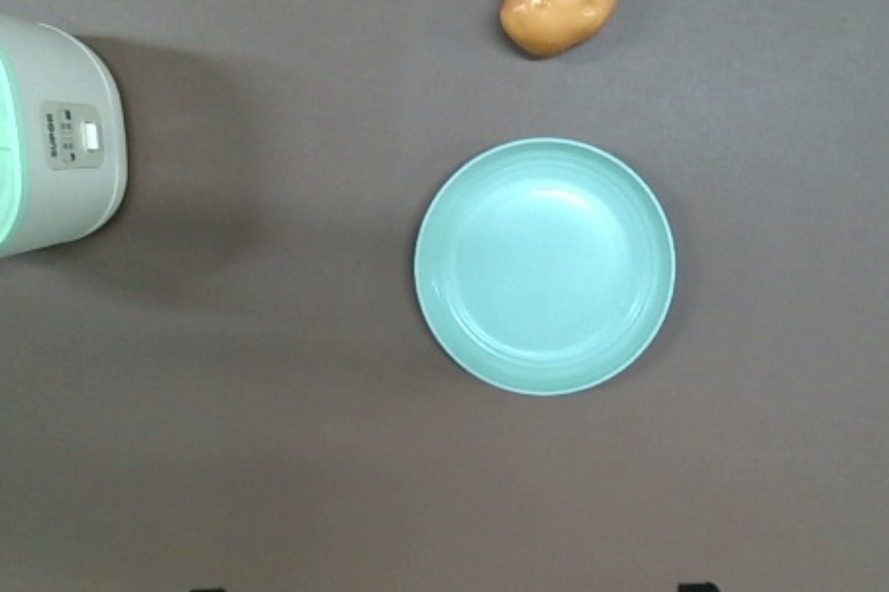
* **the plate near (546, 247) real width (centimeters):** 20
